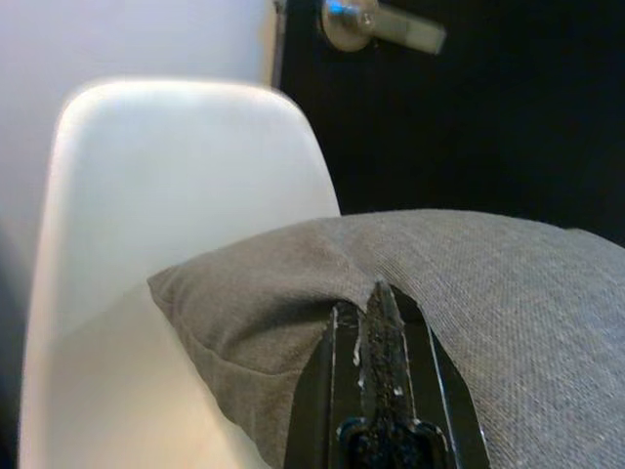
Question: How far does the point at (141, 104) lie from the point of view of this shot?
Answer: 34.5 cm

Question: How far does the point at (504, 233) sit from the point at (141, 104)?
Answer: 31.9 cm

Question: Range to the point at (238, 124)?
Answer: 40.3 cm

